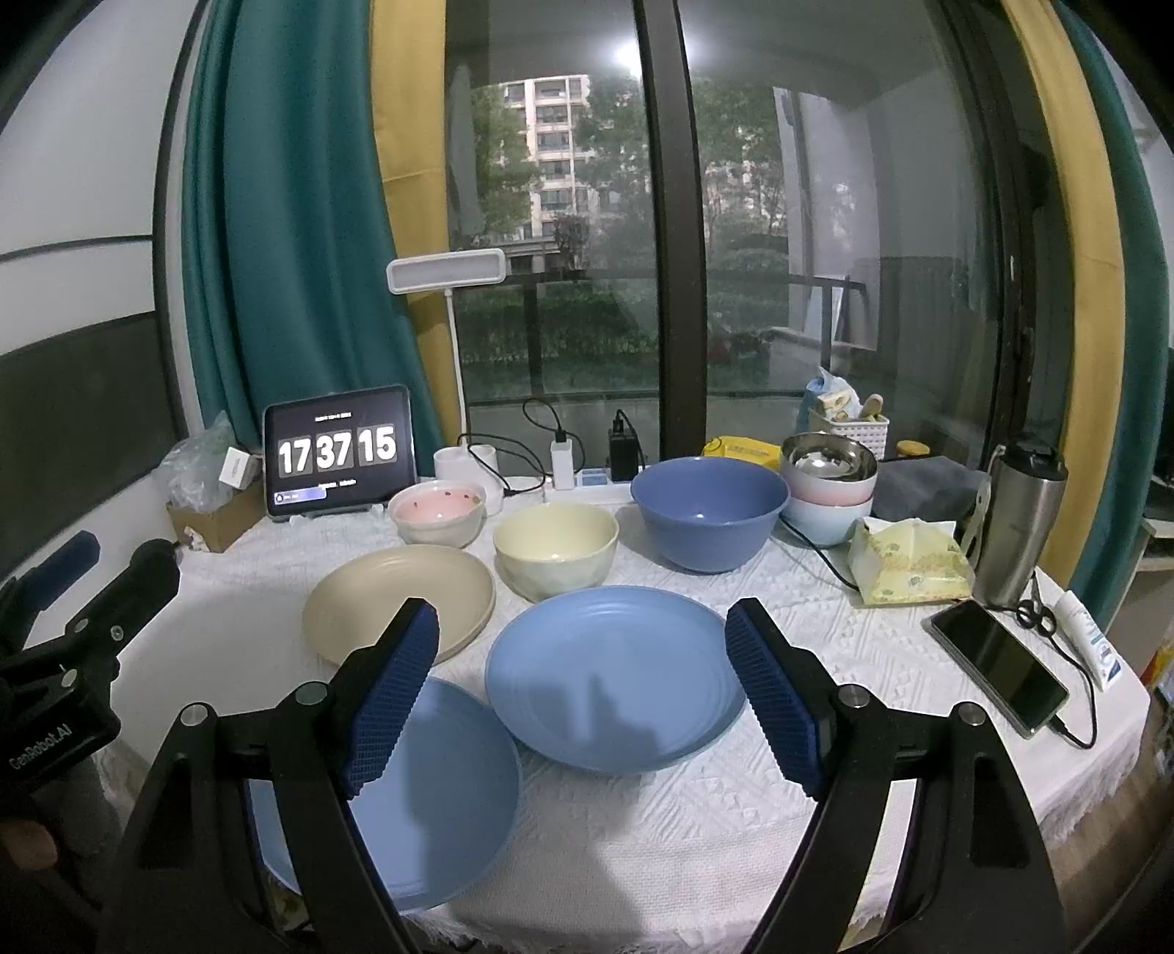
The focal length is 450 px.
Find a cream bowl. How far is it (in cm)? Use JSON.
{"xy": [536, 541], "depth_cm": 47.7}
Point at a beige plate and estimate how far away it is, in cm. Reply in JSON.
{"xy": [348, 610], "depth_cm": 40.0}
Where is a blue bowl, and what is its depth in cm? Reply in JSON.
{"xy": [715, 528], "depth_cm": 38.5}
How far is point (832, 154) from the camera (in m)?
0.57
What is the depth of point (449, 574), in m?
0.46
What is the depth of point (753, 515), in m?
0.48
